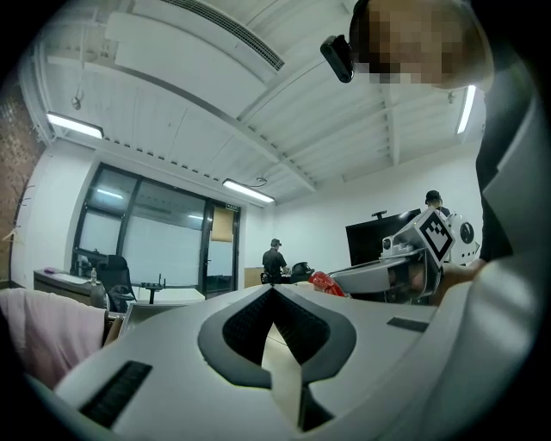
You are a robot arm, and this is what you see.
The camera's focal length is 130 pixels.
Answer this for the image: the spot at pixel (242,249) closer to the camera than the spot at pixel (244,151)? Format: JSON
=> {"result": false}
Going by depth from the camera, is the spot at pixel (164,181) the nearer one relative to the spot at pixel (251,108)? Format: JSON
=> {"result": false}
For my depth test, please say which of the spot at pixel (298,114) and the spot at pixel (312,210) is the farther object. Format: JSON
=> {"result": "spot at pixel (312,210)"}
What is the direct line distance between the spot at pixel (312,210) and the spot at pixel (298,114), in centimetres? Format: JSON
=> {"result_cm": 215}
How far is the spot at pixel (234,267) from me, looking through this camera, in centimetres? Format: JSON
=> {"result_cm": 327}
